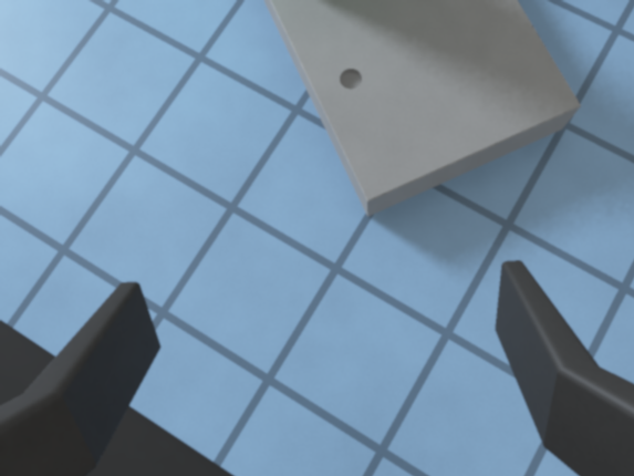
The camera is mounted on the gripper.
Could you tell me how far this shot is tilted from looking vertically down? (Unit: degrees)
15
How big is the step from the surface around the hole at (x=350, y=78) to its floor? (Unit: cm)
0.3
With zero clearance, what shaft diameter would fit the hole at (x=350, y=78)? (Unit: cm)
0.9
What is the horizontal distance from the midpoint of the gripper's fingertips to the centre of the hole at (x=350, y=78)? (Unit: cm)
10.3
